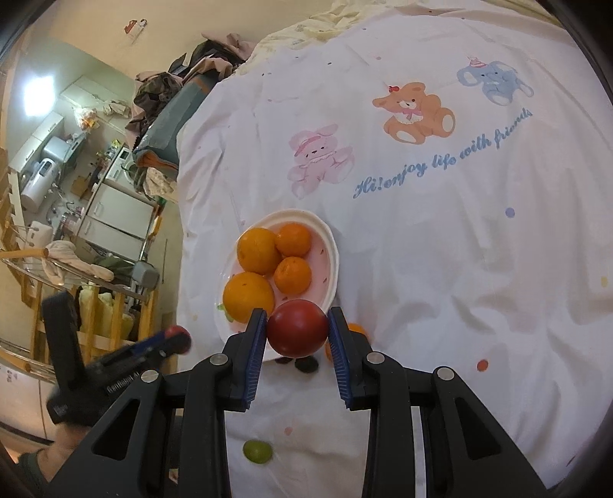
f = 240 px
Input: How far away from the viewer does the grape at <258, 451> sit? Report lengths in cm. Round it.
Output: Somewhere near 19 cm.
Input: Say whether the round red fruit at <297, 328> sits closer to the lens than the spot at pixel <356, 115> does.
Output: Yes
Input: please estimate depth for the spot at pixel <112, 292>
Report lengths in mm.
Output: Looks like 1589 mm.
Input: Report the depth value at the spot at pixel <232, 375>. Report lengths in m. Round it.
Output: The spot at pixel <232, 375> sits about 0.07 m away.
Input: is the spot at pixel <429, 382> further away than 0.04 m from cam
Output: Yes
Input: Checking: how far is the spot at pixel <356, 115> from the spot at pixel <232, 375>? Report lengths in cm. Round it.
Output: It's about 38 cm.
